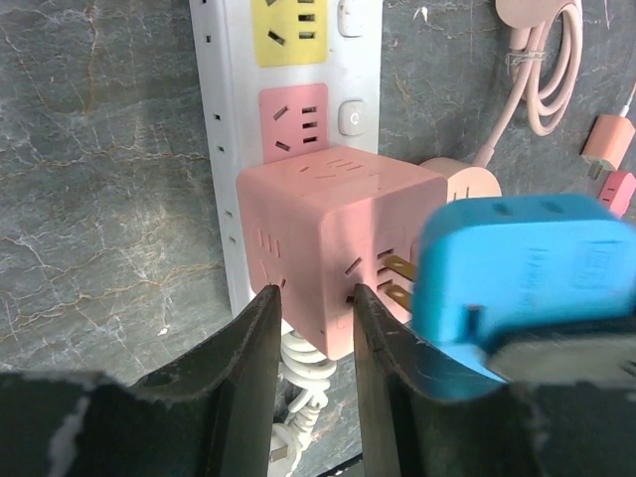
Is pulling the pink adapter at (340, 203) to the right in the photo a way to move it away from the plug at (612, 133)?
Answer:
No.
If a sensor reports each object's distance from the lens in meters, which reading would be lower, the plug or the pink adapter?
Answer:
The pink adapter.
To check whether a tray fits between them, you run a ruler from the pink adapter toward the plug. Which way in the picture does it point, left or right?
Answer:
Right.
